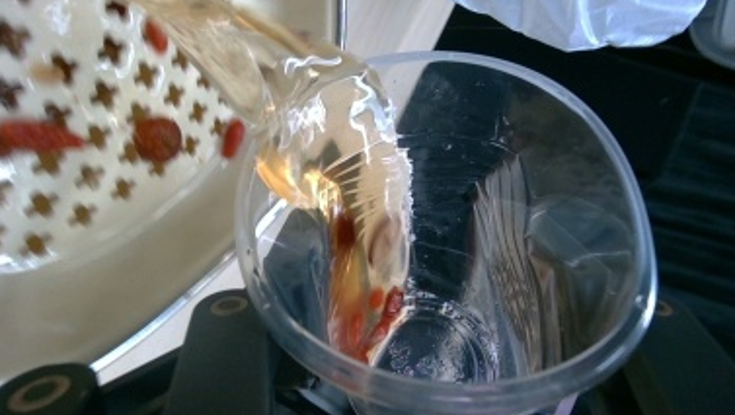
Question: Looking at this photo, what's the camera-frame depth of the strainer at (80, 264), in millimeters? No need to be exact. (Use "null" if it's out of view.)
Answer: Approx. 117 mm

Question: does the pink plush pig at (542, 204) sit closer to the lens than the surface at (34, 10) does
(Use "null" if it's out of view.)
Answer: null

